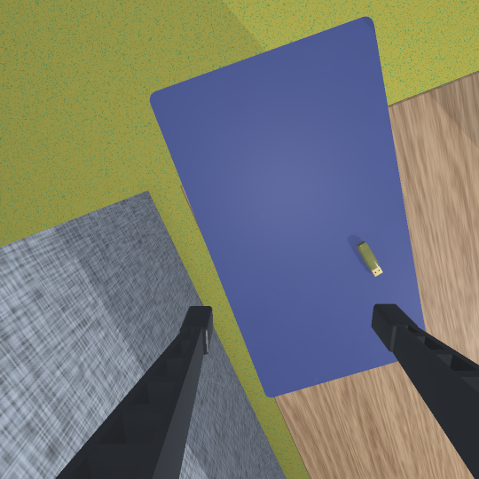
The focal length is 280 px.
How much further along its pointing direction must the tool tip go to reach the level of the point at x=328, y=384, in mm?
256 mm from the fingertips.
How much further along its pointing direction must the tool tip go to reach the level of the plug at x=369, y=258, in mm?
244 mm from the fingertips.
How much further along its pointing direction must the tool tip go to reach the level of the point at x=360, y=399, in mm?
258 mm from the fingertips.
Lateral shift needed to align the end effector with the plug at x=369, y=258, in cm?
Approximately 14.0 cm right.
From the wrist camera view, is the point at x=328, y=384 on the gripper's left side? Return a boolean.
false
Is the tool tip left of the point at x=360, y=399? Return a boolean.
true
